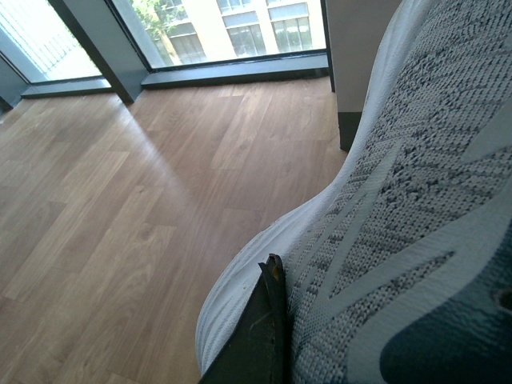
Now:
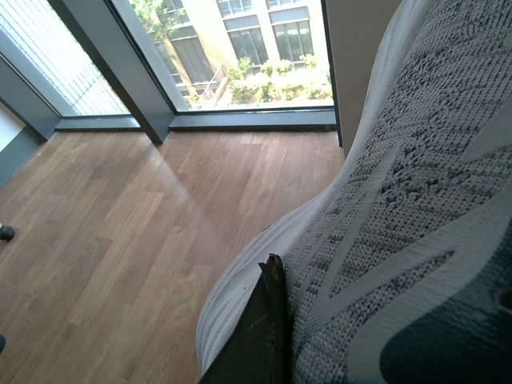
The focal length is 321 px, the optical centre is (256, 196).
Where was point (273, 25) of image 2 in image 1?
[272, 21]
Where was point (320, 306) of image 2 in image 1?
on the gripper
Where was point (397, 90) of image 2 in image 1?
on the gripper
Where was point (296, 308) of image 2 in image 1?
on the gripper
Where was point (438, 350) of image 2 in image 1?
on the gripper
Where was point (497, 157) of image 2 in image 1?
on the gripper
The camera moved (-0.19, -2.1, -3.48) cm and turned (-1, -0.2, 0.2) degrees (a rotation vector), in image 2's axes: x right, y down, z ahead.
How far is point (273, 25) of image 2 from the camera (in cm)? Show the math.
Match in image 1: (272, 21)
Lens distortion: small
Without the rotation = (272, 21) rotated by (1, 0.2, -0.2) degrees = (273, 14)
Disparity in y = 14 - 25 = -11 px
Pixels from centre = 14 - 196 = -182 px
Depth = (focal length × move down - pixels from centre × move ahead) / disparity = (321 × (-2.1) - (-182) × (-3.48)) / (-11) = (-674.1 - 633.36) / (-11) = -1307.46 / (-11) = 118.9 cm
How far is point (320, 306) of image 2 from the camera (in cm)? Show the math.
Match in image 1: it moves with the camera, so can't triangulate
Estimated depth ≈ 7.1 cm
